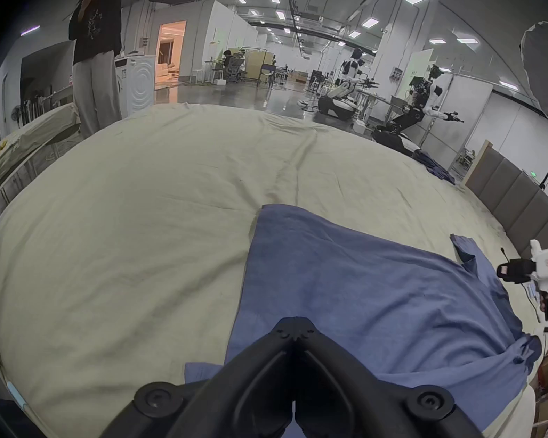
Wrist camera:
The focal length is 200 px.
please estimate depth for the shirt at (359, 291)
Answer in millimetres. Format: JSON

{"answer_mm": 215}

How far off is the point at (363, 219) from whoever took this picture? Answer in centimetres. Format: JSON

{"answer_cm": 33.7}

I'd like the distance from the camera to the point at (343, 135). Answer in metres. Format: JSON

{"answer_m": 0.798}

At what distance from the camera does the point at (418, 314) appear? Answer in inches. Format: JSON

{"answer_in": 7.5}

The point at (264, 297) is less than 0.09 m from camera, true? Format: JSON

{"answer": false}

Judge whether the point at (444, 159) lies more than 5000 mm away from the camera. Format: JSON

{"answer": false}

